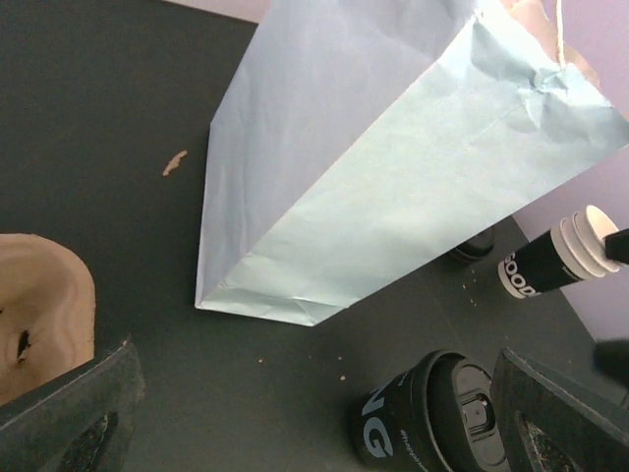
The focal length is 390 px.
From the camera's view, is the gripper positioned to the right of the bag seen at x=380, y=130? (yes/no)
no
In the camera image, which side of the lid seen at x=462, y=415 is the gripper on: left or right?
left
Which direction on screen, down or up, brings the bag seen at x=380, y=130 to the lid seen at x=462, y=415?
down
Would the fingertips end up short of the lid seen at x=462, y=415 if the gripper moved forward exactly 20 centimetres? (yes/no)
no
